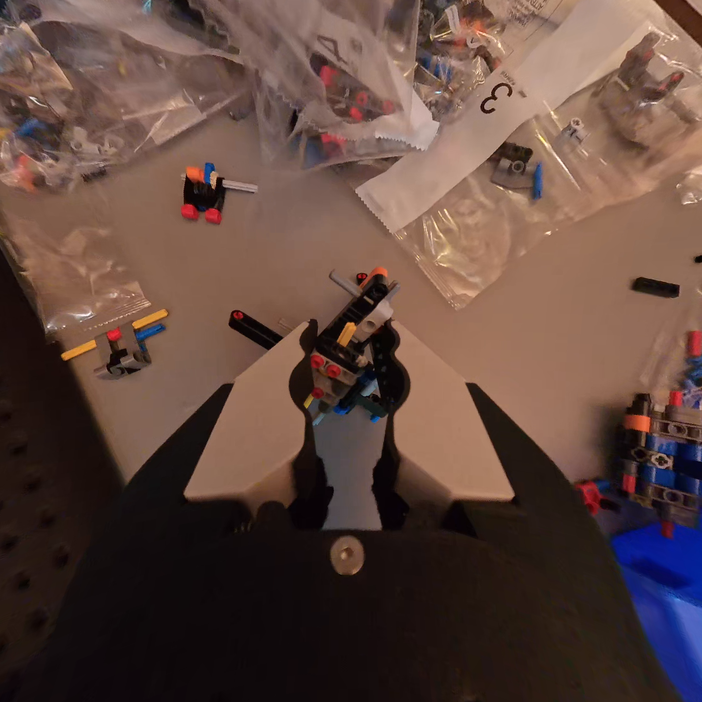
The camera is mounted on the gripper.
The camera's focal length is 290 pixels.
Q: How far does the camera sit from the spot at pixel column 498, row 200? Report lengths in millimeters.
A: Approximately 200 mm
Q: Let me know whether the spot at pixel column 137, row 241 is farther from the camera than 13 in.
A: No
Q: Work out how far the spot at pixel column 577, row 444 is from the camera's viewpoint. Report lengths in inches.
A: Approximately 7.0 in
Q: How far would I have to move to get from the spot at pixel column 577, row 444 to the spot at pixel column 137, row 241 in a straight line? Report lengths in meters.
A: Approximately 0.315 m
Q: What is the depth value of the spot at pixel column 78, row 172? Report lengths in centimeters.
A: Approximately 20.7 cm
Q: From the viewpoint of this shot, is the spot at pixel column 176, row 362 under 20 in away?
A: Yes
